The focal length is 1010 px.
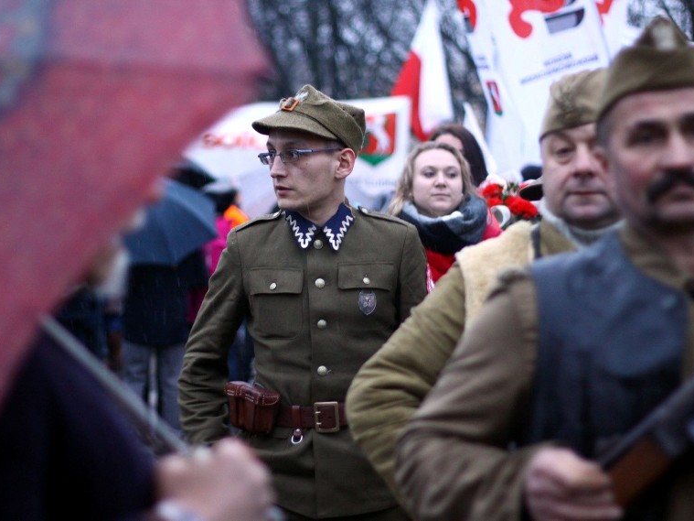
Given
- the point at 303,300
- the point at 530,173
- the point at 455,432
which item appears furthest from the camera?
the point at 530,173

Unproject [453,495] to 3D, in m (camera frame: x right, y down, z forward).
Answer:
(0.23, 0.50, 2.14)

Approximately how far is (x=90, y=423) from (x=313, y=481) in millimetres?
2452

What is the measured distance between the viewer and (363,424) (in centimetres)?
304

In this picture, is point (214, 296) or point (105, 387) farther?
point (214, 296)

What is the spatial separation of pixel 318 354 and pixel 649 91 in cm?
222

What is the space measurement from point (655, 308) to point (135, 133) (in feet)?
3.68

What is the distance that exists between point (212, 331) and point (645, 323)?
2562mm

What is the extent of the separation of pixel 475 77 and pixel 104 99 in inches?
1023

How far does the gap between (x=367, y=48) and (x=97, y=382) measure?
80.5 ft

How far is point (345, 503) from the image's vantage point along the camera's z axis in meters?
4.05

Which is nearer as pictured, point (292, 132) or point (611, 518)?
point (611, 518)

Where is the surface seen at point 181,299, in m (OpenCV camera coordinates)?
(-1.33, 0.32, 8.13)

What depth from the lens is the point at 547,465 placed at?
1.94 metres

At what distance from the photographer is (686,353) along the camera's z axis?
201 centimetres

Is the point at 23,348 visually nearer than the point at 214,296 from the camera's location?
Yes

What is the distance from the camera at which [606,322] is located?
205 cm

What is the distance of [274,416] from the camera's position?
415cm

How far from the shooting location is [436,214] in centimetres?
601

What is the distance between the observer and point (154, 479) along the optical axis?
5.92ft

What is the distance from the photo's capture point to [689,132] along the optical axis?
7.09 ft

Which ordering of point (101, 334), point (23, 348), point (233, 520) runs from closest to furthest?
point (23, 348) → point (233, 520) → point (101, 334)

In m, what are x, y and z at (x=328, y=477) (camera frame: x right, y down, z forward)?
(-0.07, 0.87, 4.07)
